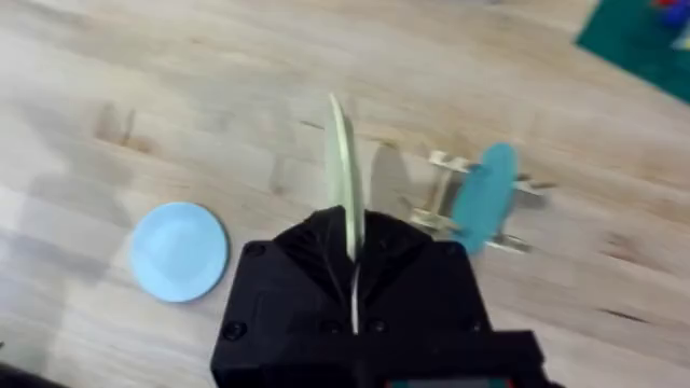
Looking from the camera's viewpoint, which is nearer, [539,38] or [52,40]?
[539,38]

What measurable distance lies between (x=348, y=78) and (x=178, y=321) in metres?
0.346

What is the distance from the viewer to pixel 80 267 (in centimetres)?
47.0

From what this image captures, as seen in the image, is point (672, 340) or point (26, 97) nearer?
point (672, 340)

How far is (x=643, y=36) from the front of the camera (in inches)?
17.15

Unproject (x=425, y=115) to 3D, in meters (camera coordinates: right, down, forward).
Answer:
(0.086, -0.083, 0.451)

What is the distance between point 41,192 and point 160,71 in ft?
0.676

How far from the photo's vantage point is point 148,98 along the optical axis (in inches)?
18.68

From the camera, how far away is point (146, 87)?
1.560 feet

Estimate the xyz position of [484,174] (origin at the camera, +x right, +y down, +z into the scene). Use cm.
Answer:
(13.3, -1.4, 38.9)

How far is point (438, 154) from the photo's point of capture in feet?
1.422

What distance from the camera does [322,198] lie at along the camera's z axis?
0.455 metres

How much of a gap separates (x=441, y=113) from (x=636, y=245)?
257mm

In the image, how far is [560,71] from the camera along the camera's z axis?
443 millimetres

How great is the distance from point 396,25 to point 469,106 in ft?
0.415

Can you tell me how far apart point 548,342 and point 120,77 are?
58.4 centimetres

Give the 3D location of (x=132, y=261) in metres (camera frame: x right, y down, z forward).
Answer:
(-0.255, 0.086, 0.462)

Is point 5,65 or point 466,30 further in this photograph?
point 5,65

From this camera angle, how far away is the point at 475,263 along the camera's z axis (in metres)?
0.440

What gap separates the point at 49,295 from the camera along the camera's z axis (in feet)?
1.543

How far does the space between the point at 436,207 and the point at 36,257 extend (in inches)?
18.85
